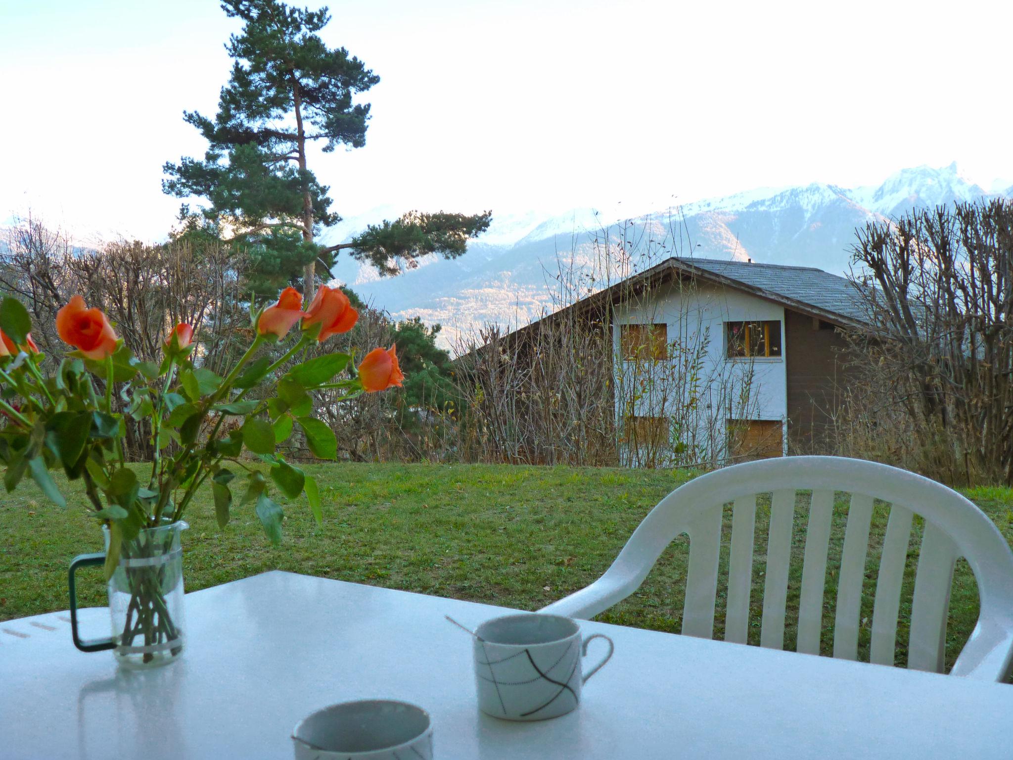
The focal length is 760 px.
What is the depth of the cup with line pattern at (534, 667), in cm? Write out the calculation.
Edges: (473, 654), (612, 654)
Actual size: about 13.2 cm
Size in pixels = 612 - 473 = 139 px
Distance = focal length * actual size / size in pixels = 760 * 13.2 / 139 = 72.2 cm
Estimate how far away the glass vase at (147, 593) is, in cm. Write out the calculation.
Edges: (148, 528), (144, 666)
Actual size: about 15.6 cm
Size in pixels = sqrt((148 - 144)^2 + (666 - 528)^2) = 138 px
Distance = focal length * actual size / size in pixels = 760 * 15.6 / 138 = 85.9 cm
